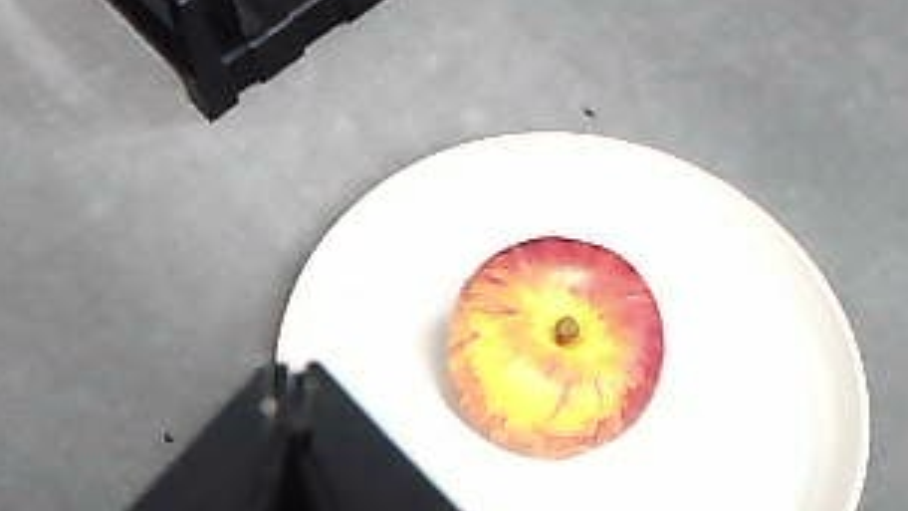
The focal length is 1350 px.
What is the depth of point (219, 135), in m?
0.58
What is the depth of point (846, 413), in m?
0.46
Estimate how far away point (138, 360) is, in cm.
52.1
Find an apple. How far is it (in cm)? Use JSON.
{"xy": [557, 342], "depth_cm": 46.2}
